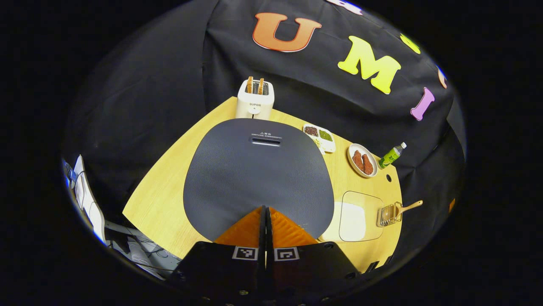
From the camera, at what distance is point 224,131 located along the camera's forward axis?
0.201 m

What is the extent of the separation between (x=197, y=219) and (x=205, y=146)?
0.113m

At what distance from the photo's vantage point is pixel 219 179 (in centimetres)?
15.8

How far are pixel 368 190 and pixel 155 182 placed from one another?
2.457 feet

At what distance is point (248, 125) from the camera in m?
0.218

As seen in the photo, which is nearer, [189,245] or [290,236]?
[290,236]

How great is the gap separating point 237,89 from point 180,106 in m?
0.351

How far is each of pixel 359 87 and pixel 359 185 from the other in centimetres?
54.1

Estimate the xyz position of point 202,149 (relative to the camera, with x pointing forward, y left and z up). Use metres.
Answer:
(0.176, 0.096, 0.007)

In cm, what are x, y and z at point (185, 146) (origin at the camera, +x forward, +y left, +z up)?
(38.9, 28.0, 2.7)

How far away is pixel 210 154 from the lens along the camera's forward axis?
0.571 ft

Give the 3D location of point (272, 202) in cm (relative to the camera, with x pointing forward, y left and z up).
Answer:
(15.4, -0.4, -6.6)

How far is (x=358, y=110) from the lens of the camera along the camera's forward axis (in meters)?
0.593

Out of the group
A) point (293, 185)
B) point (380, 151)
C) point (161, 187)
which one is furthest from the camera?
point (380, 151)

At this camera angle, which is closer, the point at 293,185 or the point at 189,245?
the point at 293,185

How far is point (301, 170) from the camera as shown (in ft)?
0.613

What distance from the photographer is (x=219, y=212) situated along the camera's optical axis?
134 millimetres

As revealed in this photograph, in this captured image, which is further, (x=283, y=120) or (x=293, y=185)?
(x=283, y=120)

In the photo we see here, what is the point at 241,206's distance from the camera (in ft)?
0.472

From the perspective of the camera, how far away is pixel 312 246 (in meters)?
0.066

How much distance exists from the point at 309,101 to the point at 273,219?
0.676m

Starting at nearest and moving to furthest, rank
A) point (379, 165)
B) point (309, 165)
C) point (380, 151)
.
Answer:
1. point (309, 165)
2. point (379, 165)
3. point (380, 151)

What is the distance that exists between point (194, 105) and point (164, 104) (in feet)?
0.679
